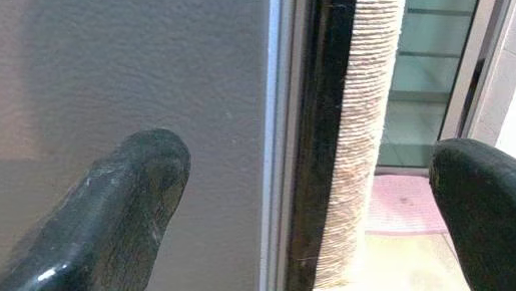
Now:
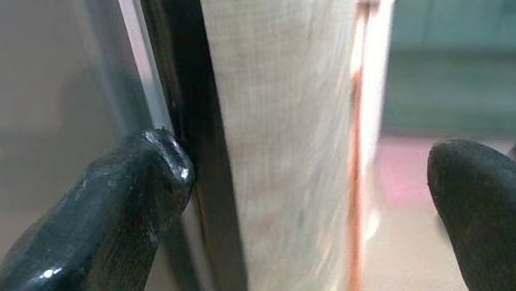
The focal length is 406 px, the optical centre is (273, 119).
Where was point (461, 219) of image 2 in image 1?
on the gripper
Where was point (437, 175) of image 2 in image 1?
on the gripper
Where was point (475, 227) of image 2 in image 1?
on the gripper
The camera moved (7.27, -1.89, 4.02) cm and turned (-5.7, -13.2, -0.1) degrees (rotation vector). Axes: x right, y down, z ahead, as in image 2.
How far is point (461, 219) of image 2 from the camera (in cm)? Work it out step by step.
In image 1: it moves with the camera, so can't triangulate
Depth: about 8.4 cm
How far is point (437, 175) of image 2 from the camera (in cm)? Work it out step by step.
In image 1: it moves with the camera, so can't triangulate
Depth: about 9.7 cm
